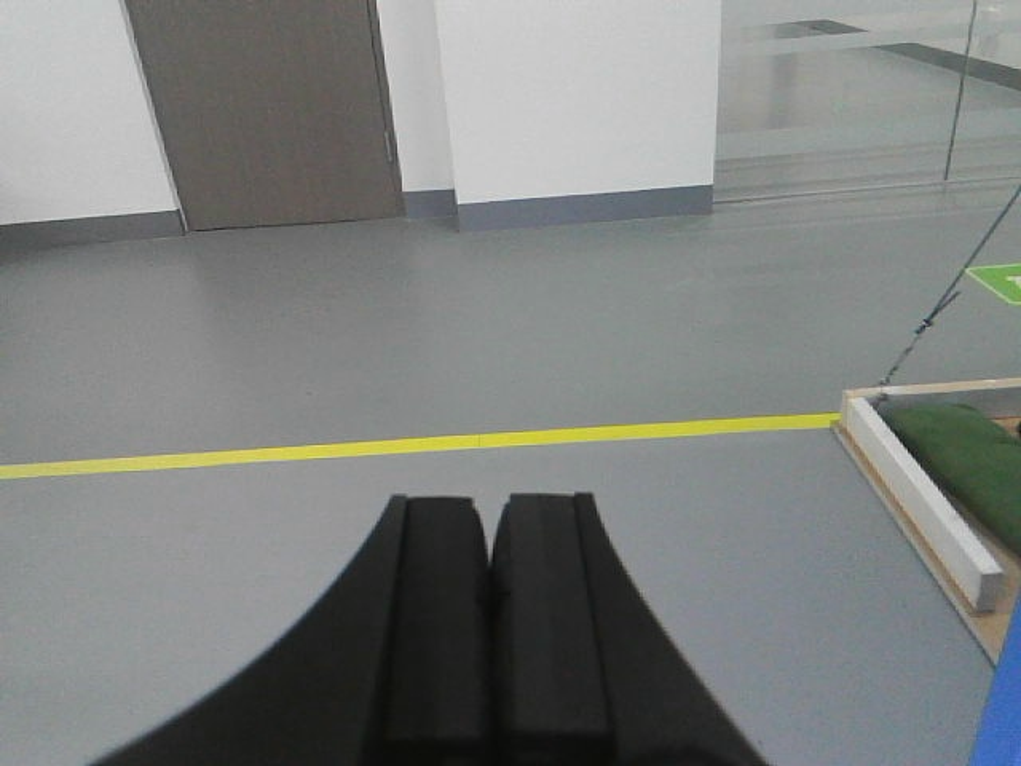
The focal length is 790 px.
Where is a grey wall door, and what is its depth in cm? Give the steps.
Position in the image: (264, 114)
Endpoints: (156, 116), (389, 101)
Apparent span = √((389 - 156)² + (116 - 101)²) = 233 px
Physical span ≈ 89.6 cm
Distance from the camera = focal length × physical span / apparent span = 790 × 89.6 / 233 = 303.8 cm
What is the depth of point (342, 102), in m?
3.000
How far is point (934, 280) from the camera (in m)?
2.241
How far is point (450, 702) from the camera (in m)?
0.090
